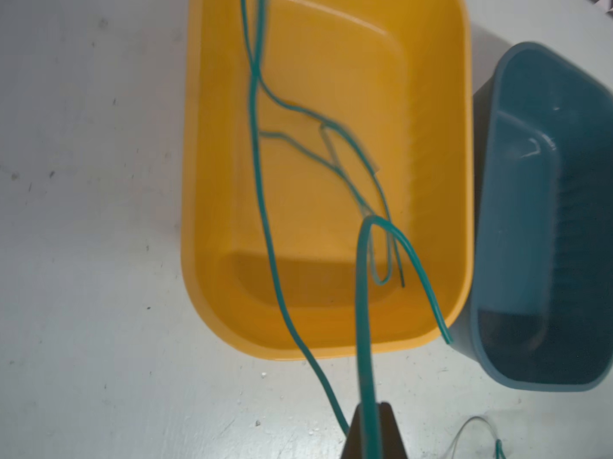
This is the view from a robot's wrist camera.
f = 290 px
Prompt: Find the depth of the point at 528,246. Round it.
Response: It's 27 cm away.

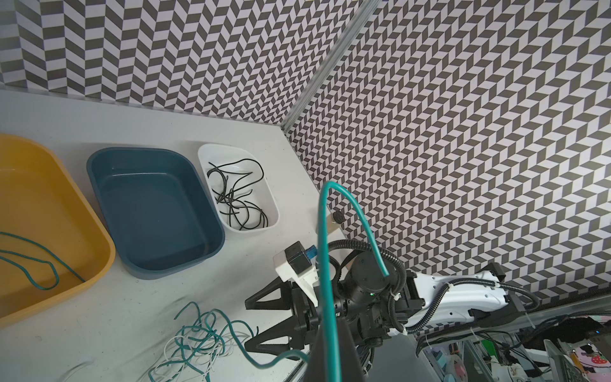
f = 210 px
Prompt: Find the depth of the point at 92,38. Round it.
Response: It's 41 cm away.

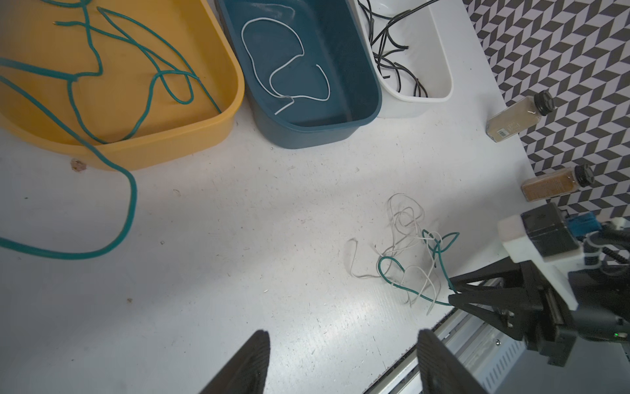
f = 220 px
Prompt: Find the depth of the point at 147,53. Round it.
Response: It's 25 cm away.

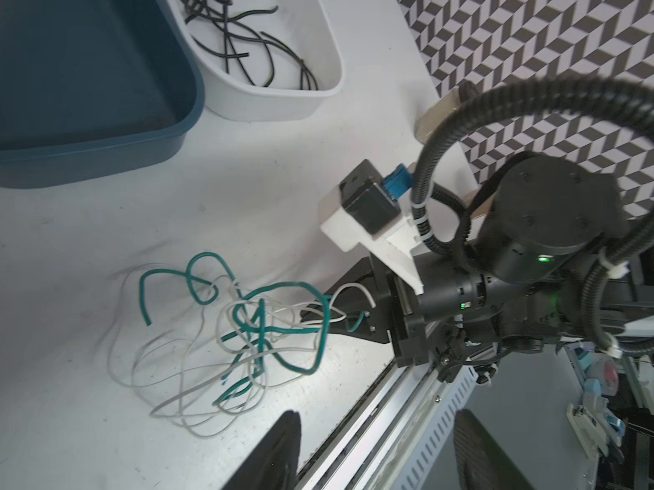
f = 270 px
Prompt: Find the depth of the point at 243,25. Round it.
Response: It's 37 cm away.

